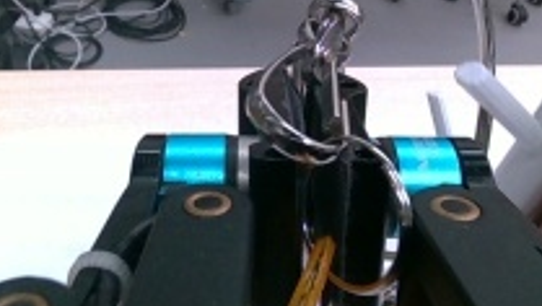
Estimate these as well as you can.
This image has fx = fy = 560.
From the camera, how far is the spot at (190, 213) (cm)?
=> From where the picture was taken, the spot at (190, 213) is about 7 centimetres away.
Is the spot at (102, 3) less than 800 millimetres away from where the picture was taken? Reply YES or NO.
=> NO
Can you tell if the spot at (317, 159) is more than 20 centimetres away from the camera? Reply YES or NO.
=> NO
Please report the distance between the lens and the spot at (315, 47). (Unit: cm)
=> The spot at (315, 47) lies at roughly 10 centimetres from the camera.
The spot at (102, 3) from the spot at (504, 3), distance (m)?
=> The 3D distance between the spot at (102, 3) and the spot at (504, 3) comes to 1.34 metres.
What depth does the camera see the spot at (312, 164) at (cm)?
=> Seen from the camera, the spot at (312, 164) lies at a depth of 9 centimetres.
